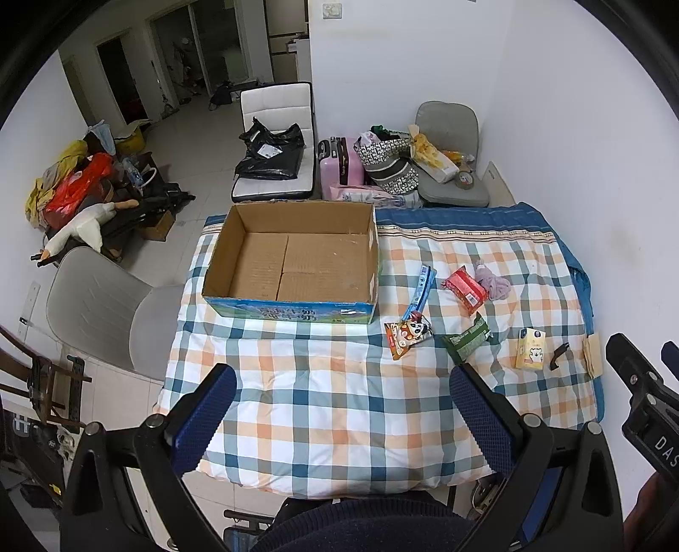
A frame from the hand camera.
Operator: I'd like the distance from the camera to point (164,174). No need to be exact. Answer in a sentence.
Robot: From the lens, point (164,174) is about 202 cm away.
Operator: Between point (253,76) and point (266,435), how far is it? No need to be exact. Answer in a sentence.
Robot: As the crow flies, point (266,435) to point (253,76) is 437 cm.
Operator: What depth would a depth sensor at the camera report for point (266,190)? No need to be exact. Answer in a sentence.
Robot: From where the picture was taken, point (266,190) is about 119 cm away.
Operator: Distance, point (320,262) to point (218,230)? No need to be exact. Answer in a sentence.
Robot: The real-world distance between point (320,262) and point (218,230) is approximately 32 cm.
